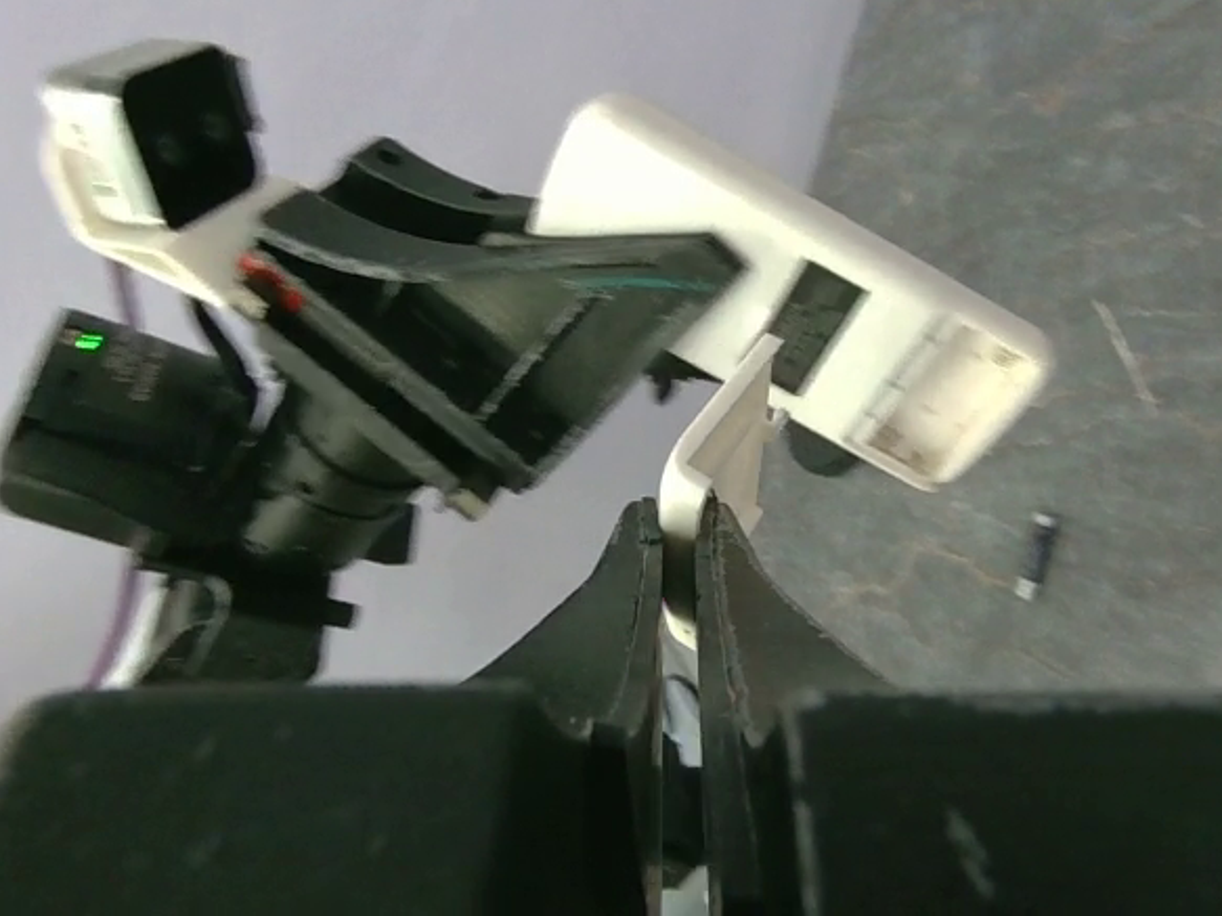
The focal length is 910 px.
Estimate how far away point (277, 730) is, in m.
0.033
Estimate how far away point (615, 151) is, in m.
0.212
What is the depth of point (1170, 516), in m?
0.388
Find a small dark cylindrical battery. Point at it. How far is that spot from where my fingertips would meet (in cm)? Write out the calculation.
Where the fingertips would meet: pixel (682, 520), depth ≈ 14.9 cm
Small dark cylindrical battery: pixel (1044, 533), depth ≈ 44.7 cm
Forward = object depth - fingertip depth = 44.7 - 14.9 = 29.8 cm
Right of the fingertips ≈ 17.6 cm
Down from the fingertips ≈ 4.2 cm
Distance = √(forward² + right² + down²) = √(29.8² + 17.6² + 4.2²) = 34.9 cm
